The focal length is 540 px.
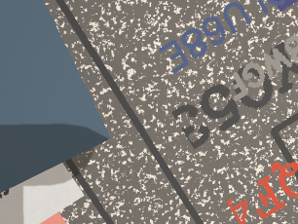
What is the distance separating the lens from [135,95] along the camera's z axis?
0.630 feet

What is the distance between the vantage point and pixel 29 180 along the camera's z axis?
0.190 metres

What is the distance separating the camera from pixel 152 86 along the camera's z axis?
192mm

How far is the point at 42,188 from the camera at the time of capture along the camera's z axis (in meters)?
0.191

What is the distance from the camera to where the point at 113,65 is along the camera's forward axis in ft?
0.621

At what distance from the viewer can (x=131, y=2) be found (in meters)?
0.188

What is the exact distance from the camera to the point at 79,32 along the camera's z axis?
0.610 ft

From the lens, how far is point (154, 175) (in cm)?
19.7
